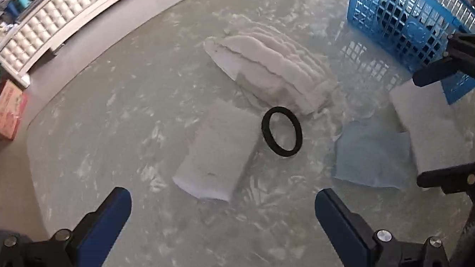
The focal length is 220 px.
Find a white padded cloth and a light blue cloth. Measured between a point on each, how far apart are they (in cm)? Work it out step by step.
White padded cloth: pixel (222, 147), depth ≈ 19.9 cm
Light blue cloth: pixel (373, 153), depth ≈ 17.9 cm
Difference across the image ≈ 15.2 cm
Depth difference = 19.9 - 17.9 = 2.0 cm
Straight-line distance = √(difference across the image² + depth difference²) = √(15.2² + 2.0²) = 15.3 cm
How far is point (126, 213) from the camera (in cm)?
9.7
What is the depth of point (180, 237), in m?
0.175
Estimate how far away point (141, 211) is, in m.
0.190
